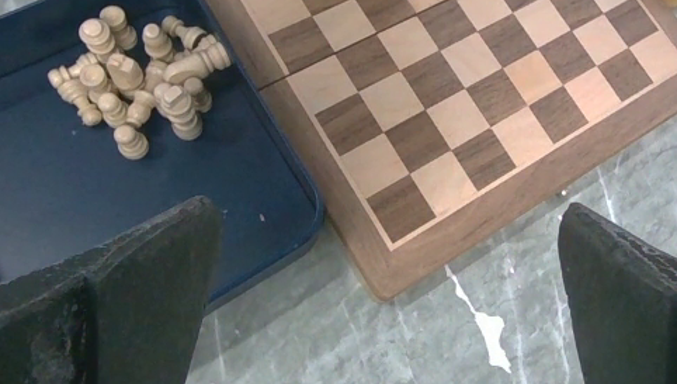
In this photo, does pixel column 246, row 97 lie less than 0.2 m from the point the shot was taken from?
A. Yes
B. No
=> B
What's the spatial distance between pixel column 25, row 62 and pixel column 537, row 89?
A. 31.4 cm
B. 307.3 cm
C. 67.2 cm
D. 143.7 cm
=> A
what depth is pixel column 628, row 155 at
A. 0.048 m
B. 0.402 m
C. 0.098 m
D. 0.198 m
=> B
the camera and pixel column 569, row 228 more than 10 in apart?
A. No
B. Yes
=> A
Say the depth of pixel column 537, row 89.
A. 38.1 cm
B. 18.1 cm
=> A
